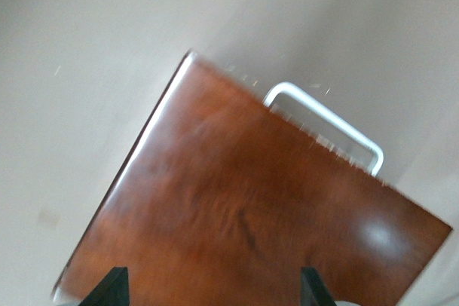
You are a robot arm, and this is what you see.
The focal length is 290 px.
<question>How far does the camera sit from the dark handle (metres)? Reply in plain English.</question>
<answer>I don't see a dark handle.</answer>
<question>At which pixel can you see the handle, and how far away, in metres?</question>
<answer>(331,117), 0.490 metres</answer>
